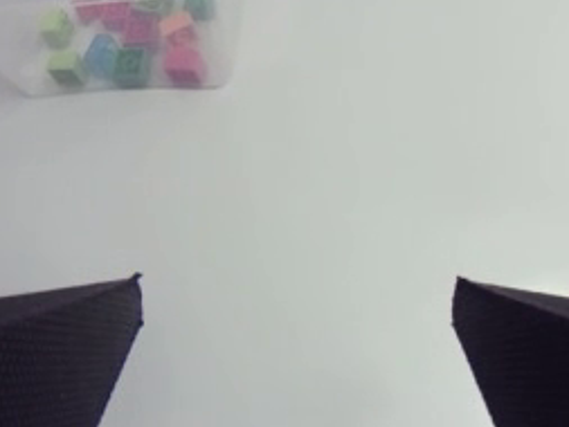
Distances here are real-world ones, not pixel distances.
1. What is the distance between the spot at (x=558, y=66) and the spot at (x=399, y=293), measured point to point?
27.8 cm
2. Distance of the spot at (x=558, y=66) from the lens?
43.7 cm
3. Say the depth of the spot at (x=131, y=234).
42.3 cm
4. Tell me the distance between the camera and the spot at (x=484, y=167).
41.1 cm
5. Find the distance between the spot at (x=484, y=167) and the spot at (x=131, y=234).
30.5 cm
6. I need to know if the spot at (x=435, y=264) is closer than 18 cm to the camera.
no
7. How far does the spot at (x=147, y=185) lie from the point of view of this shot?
43.7 cm
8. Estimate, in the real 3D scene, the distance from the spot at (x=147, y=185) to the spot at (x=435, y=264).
25.1 cm
